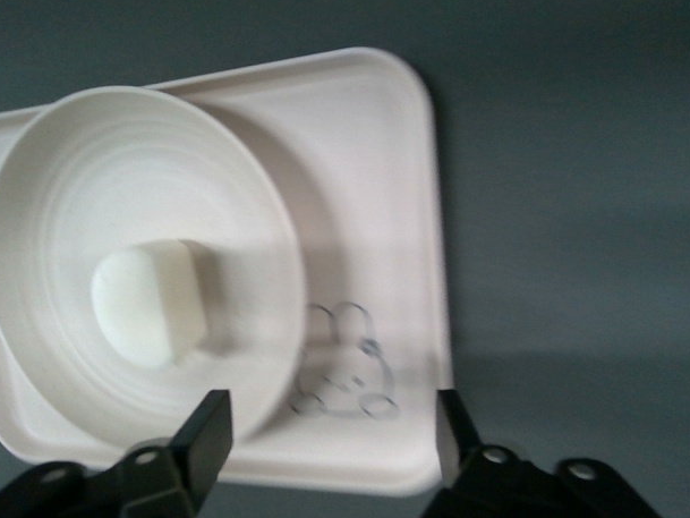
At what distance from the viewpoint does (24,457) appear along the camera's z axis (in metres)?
0.295

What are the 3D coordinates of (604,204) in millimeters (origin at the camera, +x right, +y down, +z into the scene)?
(118, -25, 195)

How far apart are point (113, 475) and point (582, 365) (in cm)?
19.8

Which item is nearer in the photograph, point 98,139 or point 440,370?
point 440,370

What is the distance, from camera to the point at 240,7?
0.737ft

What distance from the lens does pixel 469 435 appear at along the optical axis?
12.1 cm

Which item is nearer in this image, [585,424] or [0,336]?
[585,424]

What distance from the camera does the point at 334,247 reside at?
0.226m

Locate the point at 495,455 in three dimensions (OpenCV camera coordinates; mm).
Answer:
(37, 49, 108)

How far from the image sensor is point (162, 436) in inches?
10.65

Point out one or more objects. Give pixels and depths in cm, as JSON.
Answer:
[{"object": "plate", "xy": [91, 164], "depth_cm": 25.4}, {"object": "bun", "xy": [152, 302], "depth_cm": 22.8}, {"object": "tray", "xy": [373, 153], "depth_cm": 21.3}]

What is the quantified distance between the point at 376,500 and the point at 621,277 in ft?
0.573

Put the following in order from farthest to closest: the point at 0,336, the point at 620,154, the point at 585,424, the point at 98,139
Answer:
the point at 0,336 > the point at 98,139 > the point at 585,424 > the point at 620,154

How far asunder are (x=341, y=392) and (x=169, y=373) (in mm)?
107

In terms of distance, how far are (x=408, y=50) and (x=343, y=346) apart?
0.151 m

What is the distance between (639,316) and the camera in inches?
7.80

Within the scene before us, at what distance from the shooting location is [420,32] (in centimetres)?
20.4

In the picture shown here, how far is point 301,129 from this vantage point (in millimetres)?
221
